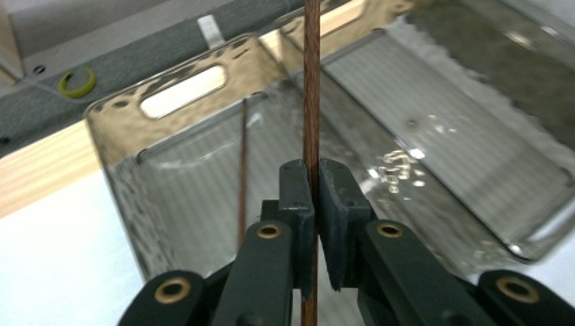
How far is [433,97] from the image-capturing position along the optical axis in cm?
31.1

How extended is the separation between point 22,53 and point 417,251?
74.04 inches

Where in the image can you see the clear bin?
(136, 136)

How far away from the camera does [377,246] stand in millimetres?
65

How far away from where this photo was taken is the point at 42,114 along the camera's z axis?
1194 millimetres

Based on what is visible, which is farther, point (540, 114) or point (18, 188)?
point (18, 188)

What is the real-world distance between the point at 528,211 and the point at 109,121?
0.367 metres

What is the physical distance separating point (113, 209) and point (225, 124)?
13.3 centimetres

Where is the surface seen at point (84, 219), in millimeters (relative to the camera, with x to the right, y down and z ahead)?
(-183, 51, 265)

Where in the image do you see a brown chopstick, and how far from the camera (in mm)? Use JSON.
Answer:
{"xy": [311, 102], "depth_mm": 87}

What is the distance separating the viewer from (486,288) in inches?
2.26

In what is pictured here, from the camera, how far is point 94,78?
1256mm

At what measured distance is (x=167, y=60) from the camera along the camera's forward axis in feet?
4.239

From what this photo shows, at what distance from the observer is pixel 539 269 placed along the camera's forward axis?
230mm

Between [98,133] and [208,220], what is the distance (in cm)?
11.2

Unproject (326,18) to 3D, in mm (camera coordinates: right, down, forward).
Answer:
(42, -150, 304)

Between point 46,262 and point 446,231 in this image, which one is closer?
point 446,231

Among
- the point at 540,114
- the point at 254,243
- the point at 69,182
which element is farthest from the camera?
the point at 69,182

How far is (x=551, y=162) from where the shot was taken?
26.9 cm
